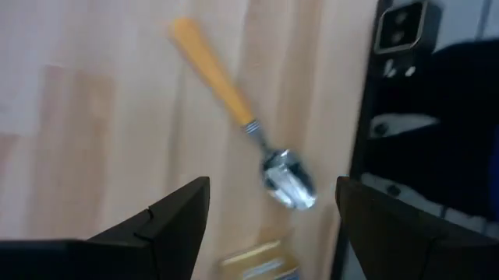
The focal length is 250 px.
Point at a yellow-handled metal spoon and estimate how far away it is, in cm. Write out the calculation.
Position in the image: (286, 178)
Opposite edges: (185, 18), (305, 209)
Apparent size = sqrt((305 - 185)^2 + (209 - 18)^2) = 226 px
Actual size: about 18.9 cm
Distance = focal length * actual size / apparent size = 250 * 18.9 / 226 = 20.9 cm
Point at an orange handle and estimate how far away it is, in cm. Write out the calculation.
Position in the image: (185, 32)
Opposite edges: (177, 19), (247, 124)
Apparent size = sqrt((247 - 177)^2 + (124 - 19)^2) = 126 px
Actual size: about 9.8 cm
Distance = focal length * actual size / apparent size = 250 * 9.8 / 126 = 19.4 cm
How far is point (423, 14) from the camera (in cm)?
21.8
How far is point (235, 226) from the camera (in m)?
0.232
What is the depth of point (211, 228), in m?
0.224
